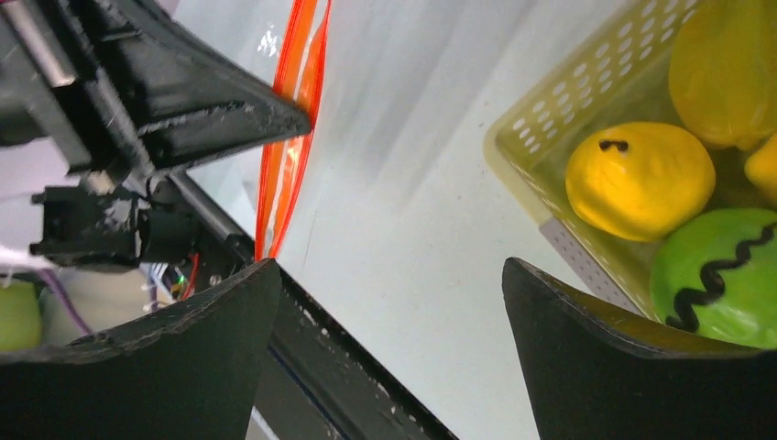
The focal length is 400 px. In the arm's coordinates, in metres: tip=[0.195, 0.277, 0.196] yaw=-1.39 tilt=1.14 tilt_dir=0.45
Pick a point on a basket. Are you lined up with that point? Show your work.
Basket: pixel (606, 89)
Going straight down, the gripper lands at: (507, 280)
Gap right in the picture: about 0.078 m
Gap up in the picture: about 0.127 m
Picture right, in the arm's axes = (cos(yaw), sin(yaw)) = (cos(-1.39), sin(-1.39)) = (0.180, -0.984)
Picture up, in the arm's axes = (-sin(yaw), cos(yaw)) = (0.984, 0.180)
Move = gap right * picture right + gap up * picture up = 0.078 * (0.180, -0.984) + 0.127 * (0.984, 0.180) = (0.139, -0.054) m
Goal = tip + move = (0.195, 0.277) + (0.139, -0.054) = (0.334, 0.223) m
Length of the move = sqrt(0.139^2 + (-0.054)^2) = 0.149 m
Lined up (within 0.02 m)? 0.149 >= 0.02, so no
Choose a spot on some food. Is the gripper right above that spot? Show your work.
Food: pixel (640, 171)
Going straight down, the gripper lands at: (507, 280)
Gap right in the picture: about 0.089 m
Gap up in the picture: about 0.050 m
Picture right, in the arm's axes = (cos(yaw), sin(yaw)) = (cos(-1.39), sin(-1.39)) = (0.180, -0.984)
Picture up, in the arm's axes = (-sin(yaw), cos(yaw)) = (0.984, 0.180)
Move = gap right * picture right + gap up * picture up = 0.089 * (0.180, -0.984) + 0.050 * (0.984, 0.180) = (0.065, -0.079) m
Goal = tip + move = (0.195, 0.277) + (0.065, -0.079) = (0.260, 0.198) m
Length of the move = sqrt(0.065^2 + (-0.079)^2) = 0.102 m
Lined up (within 0.02 m)? 0.102 >= 0.02, so no
